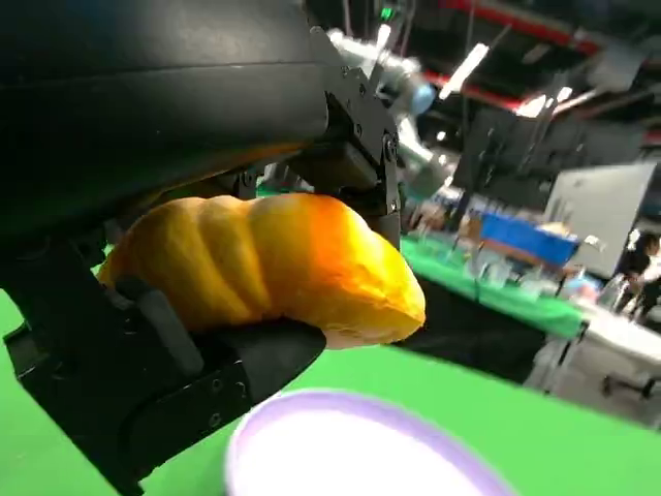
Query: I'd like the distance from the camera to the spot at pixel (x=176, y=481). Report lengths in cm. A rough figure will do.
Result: 23
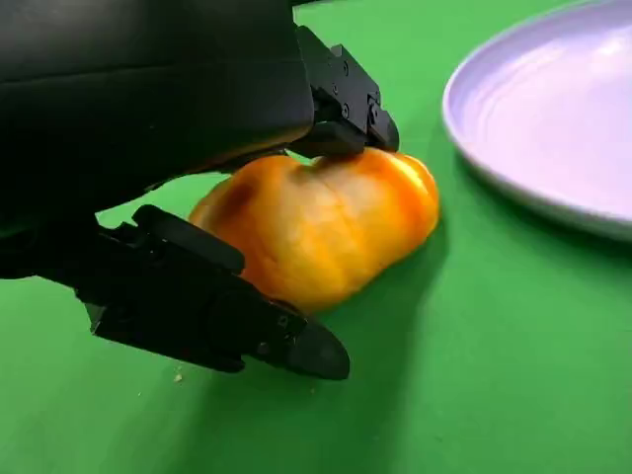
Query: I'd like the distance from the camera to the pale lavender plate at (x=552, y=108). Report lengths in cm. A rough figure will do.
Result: 21
